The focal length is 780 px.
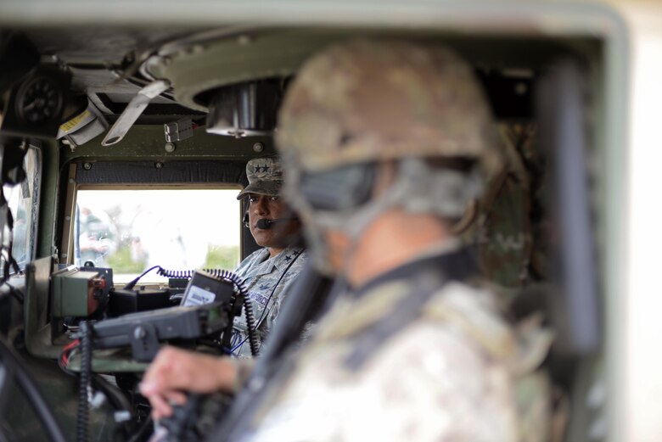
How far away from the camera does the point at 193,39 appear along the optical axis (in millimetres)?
2045

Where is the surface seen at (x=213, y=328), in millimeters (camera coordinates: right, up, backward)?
(-414, -379, -2746)

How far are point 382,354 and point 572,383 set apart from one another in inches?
19.7

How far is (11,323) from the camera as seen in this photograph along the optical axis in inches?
112

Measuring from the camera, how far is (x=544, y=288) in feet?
5.98

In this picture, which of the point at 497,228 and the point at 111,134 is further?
the point at 111,134

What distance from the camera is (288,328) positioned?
6.31 feet

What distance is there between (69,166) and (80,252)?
1.59 ft

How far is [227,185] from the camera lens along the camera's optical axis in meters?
4.41

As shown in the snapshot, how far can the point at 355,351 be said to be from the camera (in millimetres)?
1405

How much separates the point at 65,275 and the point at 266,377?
1706mm

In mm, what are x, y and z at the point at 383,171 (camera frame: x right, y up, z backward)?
(104, 98, -1555)

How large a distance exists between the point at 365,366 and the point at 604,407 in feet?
1.51

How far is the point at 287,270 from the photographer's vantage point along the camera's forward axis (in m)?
4.23

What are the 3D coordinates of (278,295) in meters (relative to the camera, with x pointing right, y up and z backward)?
(-0.27, -0.39, -4.08)

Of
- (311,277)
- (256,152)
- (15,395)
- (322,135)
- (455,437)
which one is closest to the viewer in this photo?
(455,437)

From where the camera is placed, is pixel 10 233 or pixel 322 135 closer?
pixel 322 135

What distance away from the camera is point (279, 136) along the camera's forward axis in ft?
5.68

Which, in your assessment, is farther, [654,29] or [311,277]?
[311,277]

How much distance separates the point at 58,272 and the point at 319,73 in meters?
1.88

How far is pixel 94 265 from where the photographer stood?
13.6 ft

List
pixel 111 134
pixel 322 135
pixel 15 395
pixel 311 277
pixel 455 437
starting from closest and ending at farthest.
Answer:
pixel 455 437, pixel 322 135, pixel 311 277, pixel 15 395, pixel 111 134

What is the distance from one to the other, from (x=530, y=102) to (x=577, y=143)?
0.62 meters
